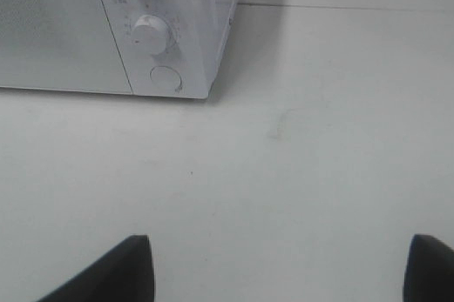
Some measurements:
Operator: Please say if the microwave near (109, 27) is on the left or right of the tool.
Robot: Going by the photo, left.
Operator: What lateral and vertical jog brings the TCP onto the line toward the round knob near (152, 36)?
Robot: Just 12.0cm left and 2.6cm up.
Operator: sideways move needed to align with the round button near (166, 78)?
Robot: Close to 12.1cm left.
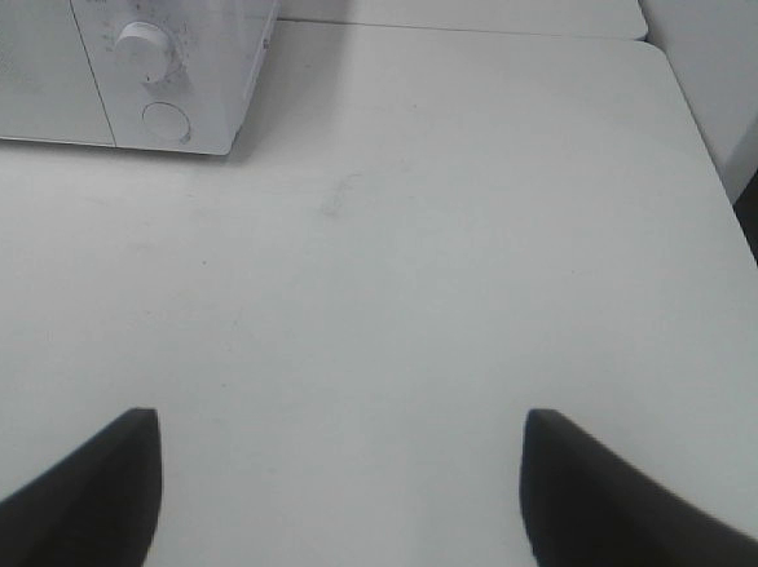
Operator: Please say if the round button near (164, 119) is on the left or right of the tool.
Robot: Going by the photo, left.
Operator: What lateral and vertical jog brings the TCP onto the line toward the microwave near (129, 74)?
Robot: Just 14.0cm left and 4.9cm up.
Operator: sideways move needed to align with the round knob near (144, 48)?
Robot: Close to 12.5cm left.
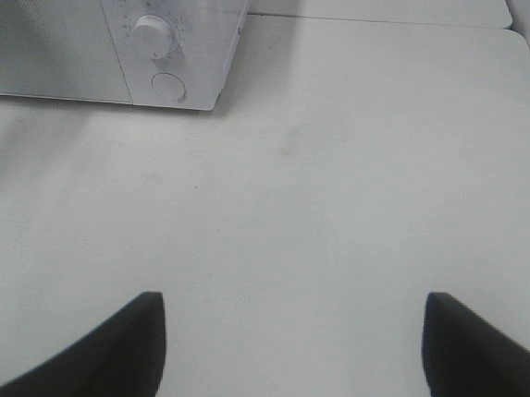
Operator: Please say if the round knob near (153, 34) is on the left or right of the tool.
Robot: Going by the photo, left.
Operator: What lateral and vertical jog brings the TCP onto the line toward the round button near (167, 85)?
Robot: Just 12.9cm left and 1.4cm up.
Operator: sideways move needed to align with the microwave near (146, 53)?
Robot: Close to 13.6cm left.
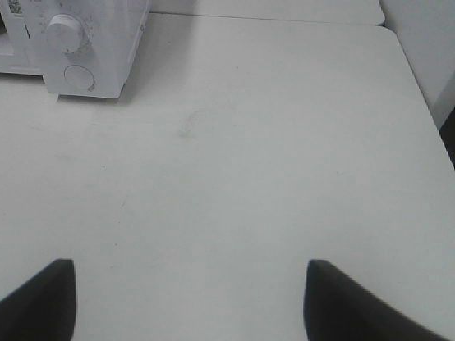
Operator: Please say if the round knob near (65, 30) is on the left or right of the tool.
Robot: Going by the photo, left.
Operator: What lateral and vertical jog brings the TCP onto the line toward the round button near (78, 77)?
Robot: Just 12.9cm left and 1.2cm up.
